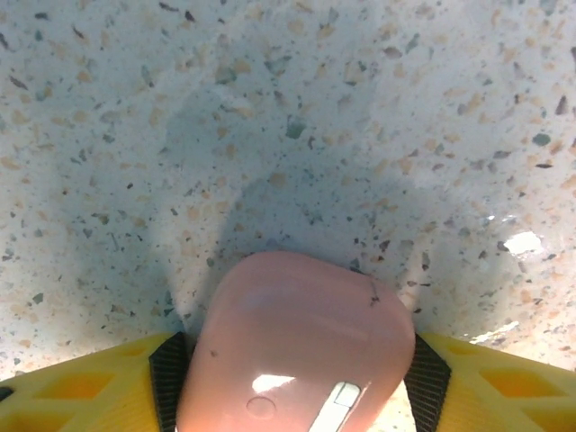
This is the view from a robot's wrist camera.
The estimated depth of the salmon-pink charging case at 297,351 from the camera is 2.8 inches.
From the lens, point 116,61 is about 2.7 inches away.
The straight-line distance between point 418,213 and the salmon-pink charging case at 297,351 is 1.6 inches.
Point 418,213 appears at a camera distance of 3.1 inches.
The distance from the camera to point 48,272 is 3.4 inches.
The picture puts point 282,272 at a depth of 2.9 inches.
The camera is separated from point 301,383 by 2.9 inches.
